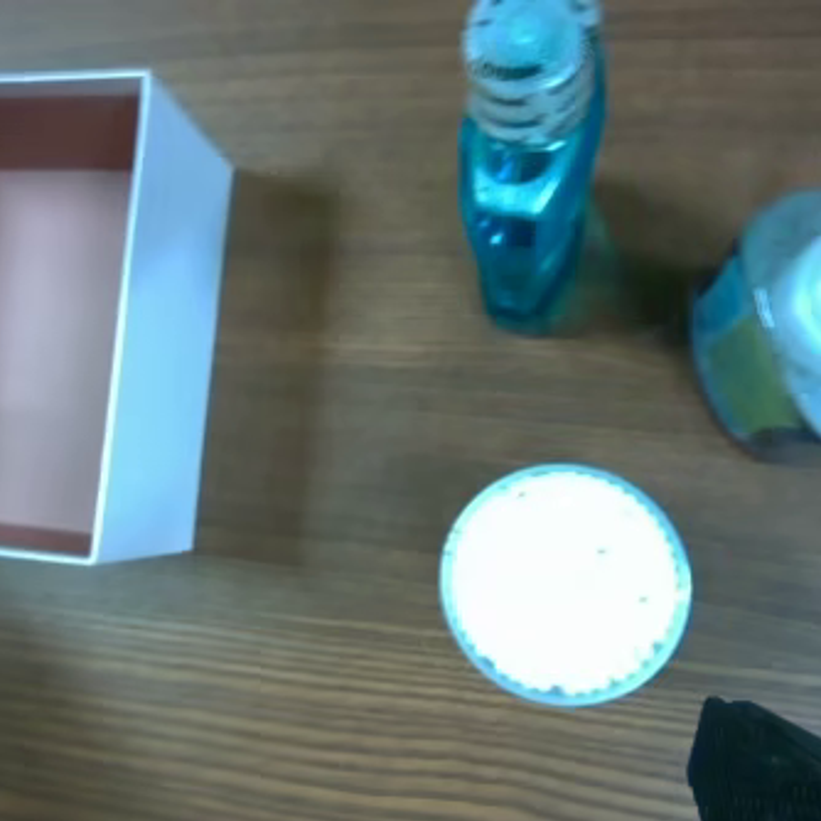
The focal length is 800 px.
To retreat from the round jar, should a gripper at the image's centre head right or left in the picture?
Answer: left
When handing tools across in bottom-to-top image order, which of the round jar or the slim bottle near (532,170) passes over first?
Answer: the round jar
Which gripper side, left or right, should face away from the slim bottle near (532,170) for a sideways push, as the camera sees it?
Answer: left
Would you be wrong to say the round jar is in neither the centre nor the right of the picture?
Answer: yes
